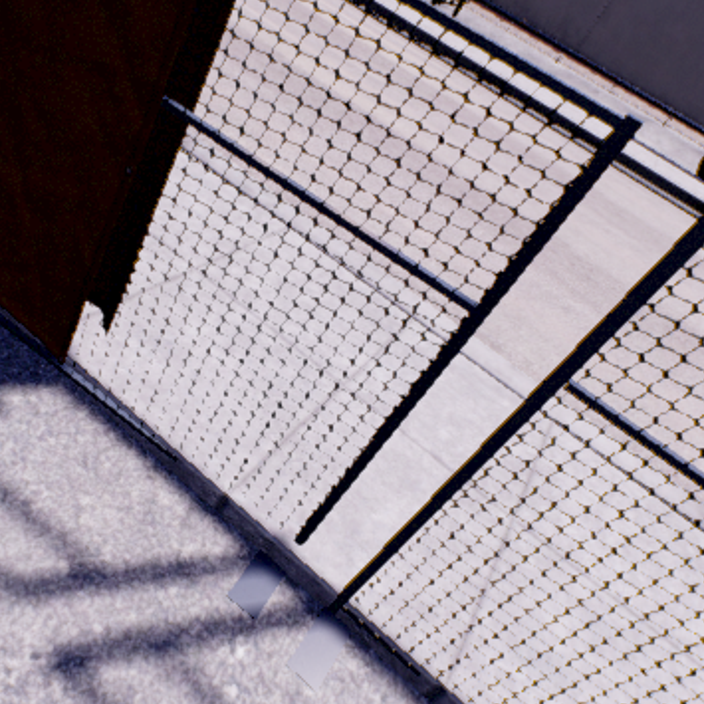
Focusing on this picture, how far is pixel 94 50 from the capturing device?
6.96 feet

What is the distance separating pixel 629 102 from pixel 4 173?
79.5ft

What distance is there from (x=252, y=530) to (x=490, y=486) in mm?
1630

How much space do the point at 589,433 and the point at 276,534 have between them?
291cm

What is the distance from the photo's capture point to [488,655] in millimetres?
3031

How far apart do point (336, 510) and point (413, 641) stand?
689 mm

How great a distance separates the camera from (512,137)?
1237 centimetres

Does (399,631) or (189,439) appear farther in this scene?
(189,439)

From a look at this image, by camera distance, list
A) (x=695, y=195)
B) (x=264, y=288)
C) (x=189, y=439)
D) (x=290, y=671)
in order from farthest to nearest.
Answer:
(x=695, y=195), (x=264, y=288), (x=189, y=439), (x=290, y=671)

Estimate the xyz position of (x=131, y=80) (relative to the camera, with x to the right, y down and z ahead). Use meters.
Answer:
(-0.76, -0.93, 2.11)

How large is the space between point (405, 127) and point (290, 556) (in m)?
8.14

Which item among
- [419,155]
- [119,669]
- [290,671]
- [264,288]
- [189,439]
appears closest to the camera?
[119,669]

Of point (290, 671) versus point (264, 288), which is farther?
point (264, 288)

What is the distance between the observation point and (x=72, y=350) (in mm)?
3102

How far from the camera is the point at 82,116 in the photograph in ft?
7.35

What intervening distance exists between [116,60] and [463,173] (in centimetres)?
774

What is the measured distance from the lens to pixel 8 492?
2548 mm

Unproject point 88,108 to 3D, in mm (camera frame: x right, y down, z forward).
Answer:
(-971, -892, 2220)

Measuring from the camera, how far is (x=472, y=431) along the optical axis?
4.29m

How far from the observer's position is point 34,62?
7.32ft

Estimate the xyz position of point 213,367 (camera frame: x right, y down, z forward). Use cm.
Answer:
(-80, 9, 352)

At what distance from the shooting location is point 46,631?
2.25m

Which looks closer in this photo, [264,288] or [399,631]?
[399,631]
